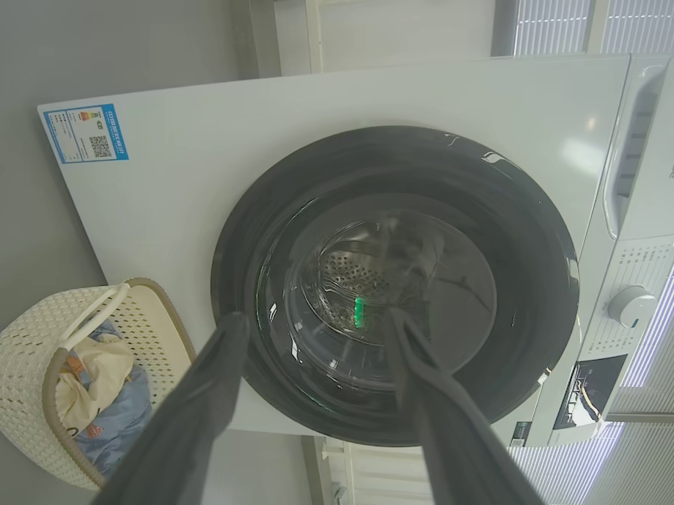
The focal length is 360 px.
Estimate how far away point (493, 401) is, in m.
0.526
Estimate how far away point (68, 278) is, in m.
0.528
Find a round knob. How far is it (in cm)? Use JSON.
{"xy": [632, 306], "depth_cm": 46.6}
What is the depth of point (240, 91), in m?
0.408
